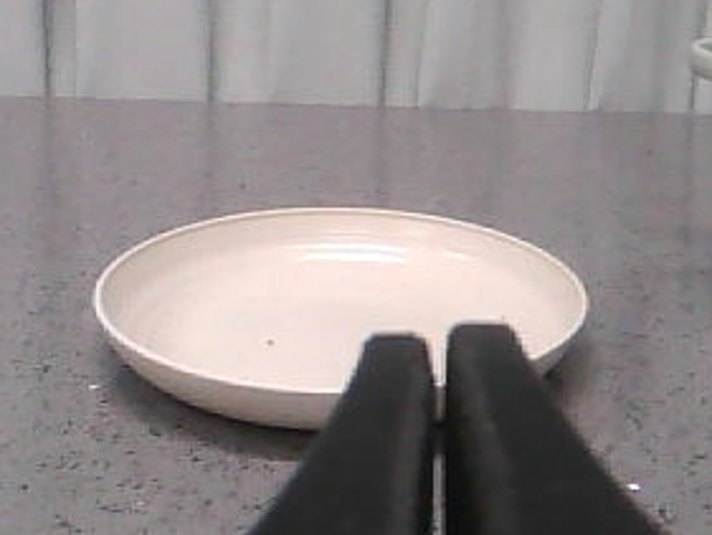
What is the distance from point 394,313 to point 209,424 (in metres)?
0.110

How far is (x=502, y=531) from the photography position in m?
0.085

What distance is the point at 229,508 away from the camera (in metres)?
0.413

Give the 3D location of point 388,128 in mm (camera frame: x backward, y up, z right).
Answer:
(-883, 98, 23)

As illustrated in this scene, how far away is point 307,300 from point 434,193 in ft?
0.655

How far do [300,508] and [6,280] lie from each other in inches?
20.86

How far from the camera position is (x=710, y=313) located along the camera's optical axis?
1.864 ft

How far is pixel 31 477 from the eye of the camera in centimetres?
43.2

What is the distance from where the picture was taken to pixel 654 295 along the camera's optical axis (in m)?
0.588

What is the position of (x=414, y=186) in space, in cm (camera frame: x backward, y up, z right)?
(-74.7, 4.8, 3.5)

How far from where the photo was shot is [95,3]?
36.03 inches

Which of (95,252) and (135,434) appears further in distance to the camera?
(95,252)

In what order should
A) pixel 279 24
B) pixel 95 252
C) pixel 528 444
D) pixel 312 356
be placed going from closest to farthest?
pixel 528 444, pixel 312 356, pixel 95 252, pixel 279 24

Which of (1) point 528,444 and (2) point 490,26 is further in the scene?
(2) point 490,26

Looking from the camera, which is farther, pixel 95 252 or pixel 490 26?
pixel 490 26

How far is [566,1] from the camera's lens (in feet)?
3.064

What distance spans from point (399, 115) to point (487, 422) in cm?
82.9

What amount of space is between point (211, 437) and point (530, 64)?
0.571 meters

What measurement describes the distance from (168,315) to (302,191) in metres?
0.219

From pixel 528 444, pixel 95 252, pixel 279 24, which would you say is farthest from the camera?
pixel 279 24

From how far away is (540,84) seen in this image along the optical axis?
0.956m

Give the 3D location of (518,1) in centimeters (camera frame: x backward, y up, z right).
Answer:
(-93.5, 20.2, 12.4)

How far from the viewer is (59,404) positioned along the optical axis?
0.479 metres
